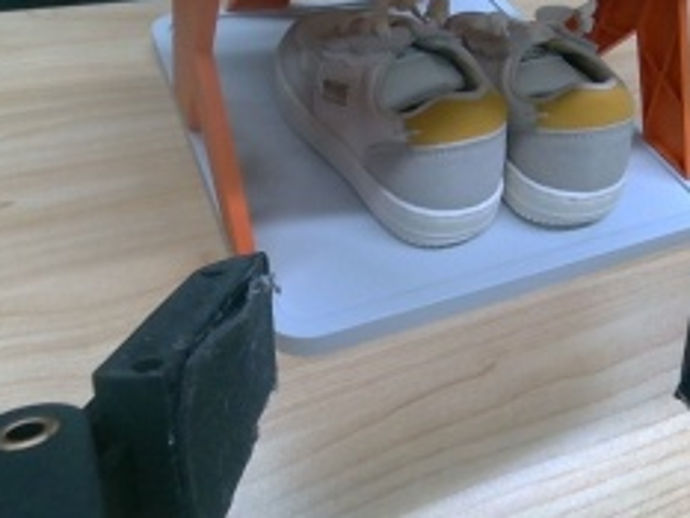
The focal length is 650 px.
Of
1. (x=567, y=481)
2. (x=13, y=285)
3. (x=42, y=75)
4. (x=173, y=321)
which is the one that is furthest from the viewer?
(x=42, y=75)

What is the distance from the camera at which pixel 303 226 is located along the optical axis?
0.960 ft

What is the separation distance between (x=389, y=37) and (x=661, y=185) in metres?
0.163

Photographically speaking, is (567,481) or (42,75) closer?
(567,481)

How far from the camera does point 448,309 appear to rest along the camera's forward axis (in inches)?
10.63

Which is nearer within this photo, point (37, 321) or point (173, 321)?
point (173, 321)

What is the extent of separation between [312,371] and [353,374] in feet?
0.053

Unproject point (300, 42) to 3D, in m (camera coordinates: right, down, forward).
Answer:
(-0.021, -0.108, 0.327)

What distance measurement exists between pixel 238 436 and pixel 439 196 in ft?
0.644

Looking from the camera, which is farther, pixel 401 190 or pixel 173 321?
pixel 401 190

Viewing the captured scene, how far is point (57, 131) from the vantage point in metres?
0.342

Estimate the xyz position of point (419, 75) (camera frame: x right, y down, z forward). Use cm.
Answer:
(3.2, -7.8, 27.2)

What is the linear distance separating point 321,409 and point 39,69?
0.868 feet

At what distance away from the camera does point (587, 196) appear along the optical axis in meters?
0.279

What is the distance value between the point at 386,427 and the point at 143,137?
7.93 inches

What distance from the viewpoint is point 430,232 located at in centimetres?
27.9

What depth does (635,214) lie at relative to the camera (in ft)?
1.004

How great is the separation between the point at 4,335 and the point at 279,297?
103mm

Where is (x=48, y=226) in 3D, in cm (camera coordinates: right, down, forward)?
(-12.8, -1.4, 29.8)

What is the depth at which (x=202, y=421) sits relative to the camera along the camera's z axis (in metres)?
0.075

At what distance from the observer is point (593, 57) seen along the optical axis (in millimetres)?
288

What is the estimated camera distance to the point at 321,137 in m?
0.312

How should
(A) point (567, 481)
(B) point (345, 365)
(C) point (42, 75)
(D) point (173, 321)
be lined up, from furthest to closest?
(C) point (42, 75) → (B) point (345, 365) → (A) point (567, 481) → (D) point (173, 321)
